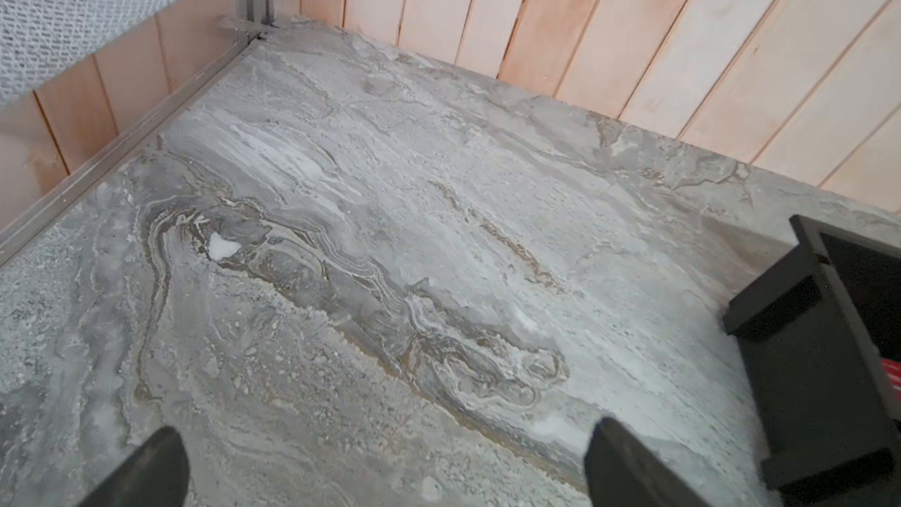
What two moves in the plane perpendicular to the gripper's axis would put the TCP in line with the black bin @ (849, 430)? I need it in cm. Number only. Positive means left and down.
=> (-21.4, 9.6)
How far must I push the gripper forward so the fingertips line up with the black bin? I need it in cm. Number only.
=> 7.4
